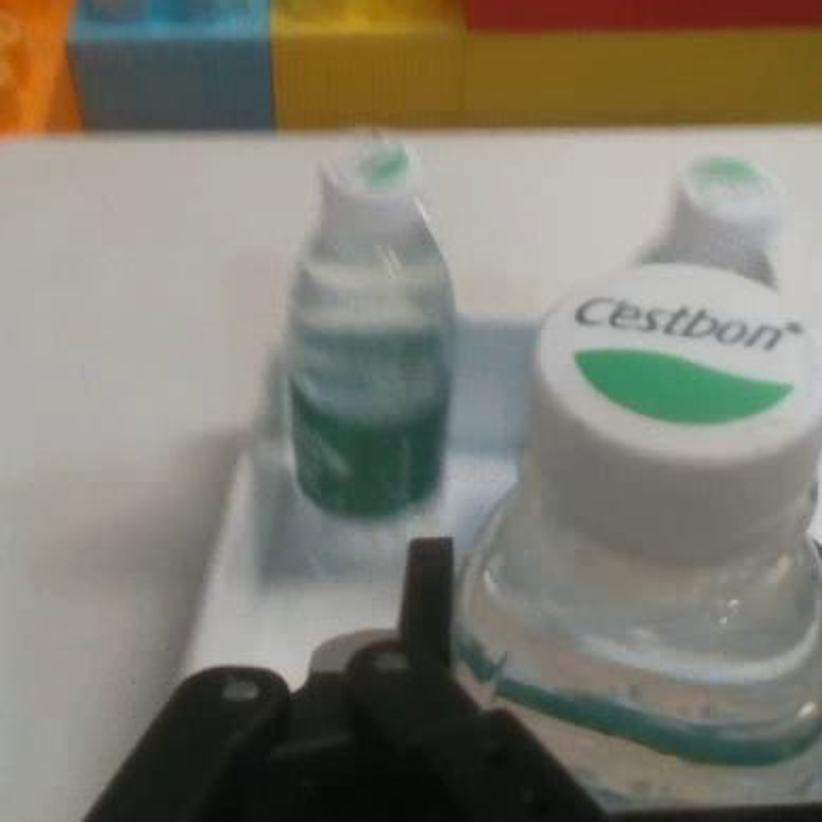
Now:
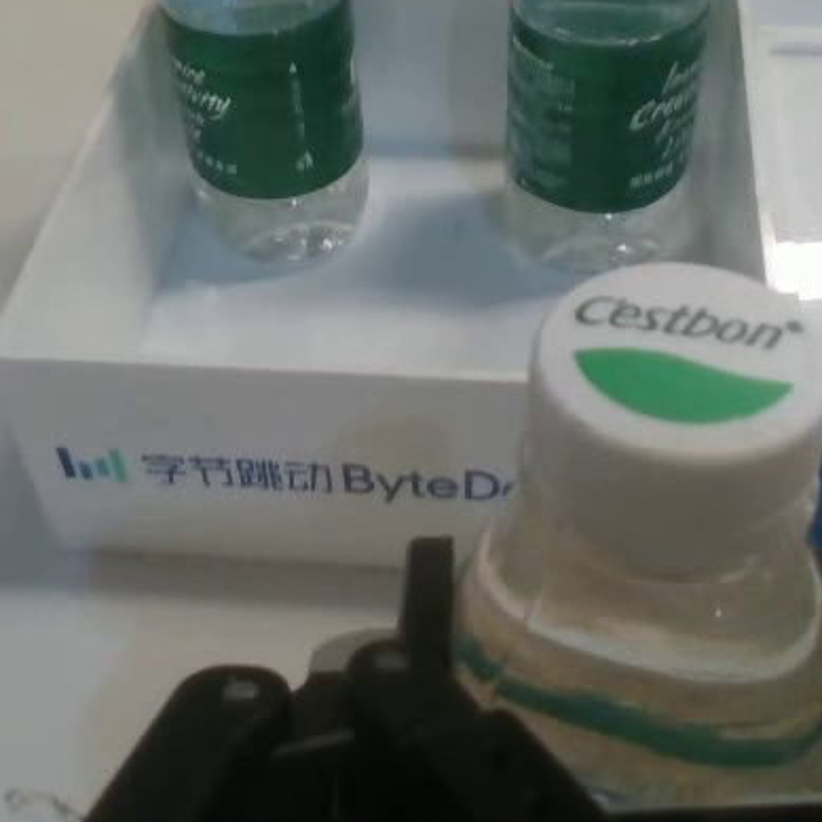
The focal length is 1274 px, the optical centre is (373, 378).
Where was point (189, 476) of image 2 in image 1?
hidden
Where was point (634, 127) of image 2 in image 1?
hidden
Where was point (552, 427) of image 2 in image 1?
moved
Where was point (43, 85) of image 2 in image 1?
[138, 353]
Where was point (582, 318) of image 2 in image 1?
moved
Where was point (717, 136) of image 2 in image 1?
hidden
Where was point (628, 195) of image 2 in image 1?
hidden
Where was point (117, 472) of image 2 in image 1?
hidden
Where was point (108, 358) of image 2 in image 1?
hidden
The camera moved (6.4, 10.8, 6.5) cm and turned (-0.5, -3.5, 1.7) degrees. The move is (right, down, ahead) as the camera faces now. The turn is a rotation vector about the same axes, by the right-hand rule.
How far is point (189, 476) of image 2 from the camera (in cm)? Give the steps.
Same point in image 1: hidden, so can't triangulate
Depth by eye ≈ 33.8 cm
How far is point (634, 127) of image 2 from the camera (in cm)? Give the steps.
Same point in image 1: hidden, so can't triangulate
Depth by eye ≈ 38.3 cm
